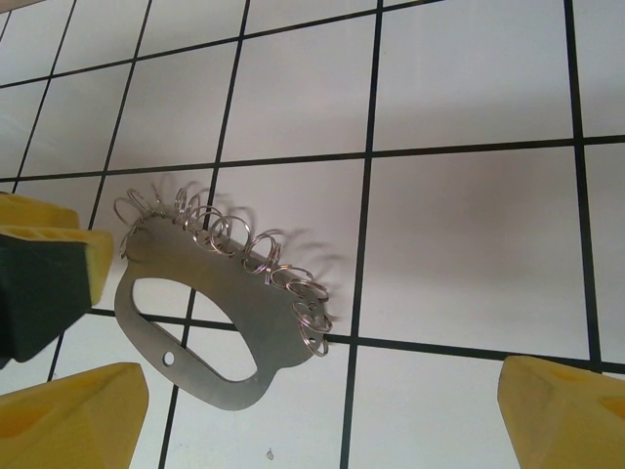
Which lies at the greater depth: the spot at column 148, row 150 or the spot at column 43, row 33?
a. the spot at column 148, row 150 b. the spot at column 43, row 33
b
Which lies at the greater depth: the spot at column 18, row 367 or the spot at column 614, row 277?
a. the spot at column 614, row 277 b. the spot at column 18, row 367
b
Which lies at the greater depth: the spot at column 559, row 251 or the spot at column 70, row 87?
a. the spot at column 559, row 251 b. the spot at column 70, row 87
b
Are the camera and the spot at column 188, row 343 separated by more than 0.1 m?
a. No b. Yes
b
